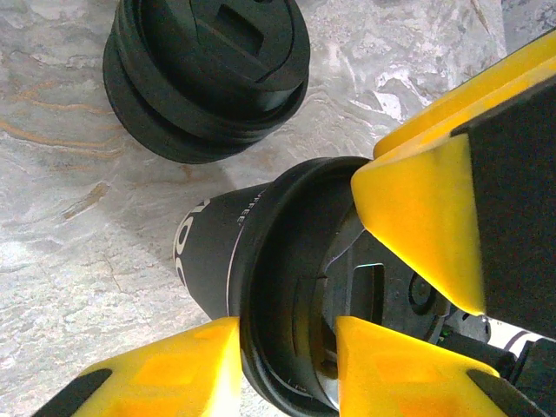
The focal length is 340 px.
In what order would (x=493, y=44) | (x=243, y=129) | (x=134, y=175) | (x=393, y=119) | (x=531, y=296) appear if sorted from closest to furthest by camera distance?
(x=531, y=296) < (x=243, y=129) < (x=134, y=175) < (x=393, y=119) < (x=493, y=44)

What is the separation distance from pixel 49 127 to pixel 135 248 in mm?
69

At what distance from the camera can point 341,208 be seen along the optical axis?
0.095 m

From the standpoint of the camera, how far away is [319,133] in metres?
0.245

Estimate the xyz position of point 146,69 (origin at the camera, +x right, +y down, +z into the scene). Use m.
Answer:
(-0.051, -0.053, 0.128)

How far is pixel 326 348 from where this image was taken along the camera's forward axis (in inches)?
3.49

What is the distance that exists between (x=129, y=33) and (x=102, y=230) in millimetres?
94

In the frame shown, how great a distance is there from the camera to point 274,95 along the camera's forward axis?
14.1cm

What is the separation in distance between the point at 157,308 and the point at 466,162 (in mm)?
175

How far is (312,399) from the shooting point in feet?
0.348

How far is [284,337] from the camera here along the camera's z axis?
89mm

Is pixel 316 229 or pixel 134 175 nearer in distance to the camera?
pixel 316 229

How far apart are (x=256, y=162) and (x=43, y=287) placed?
5.16 inches

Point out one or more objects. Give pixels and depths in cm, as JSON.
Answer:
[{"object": "takeout coffee", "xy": [261, 261], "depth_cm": 9.6}]

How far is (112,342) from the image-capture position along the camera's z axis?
174 mm

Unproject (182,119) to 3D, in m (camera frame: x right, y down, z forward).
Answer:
(-0.041, -0.037, 0.139)

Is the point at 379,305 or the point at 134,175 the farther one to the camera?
the point at 134,175

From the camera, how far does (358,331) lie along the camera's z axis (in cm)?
7.9
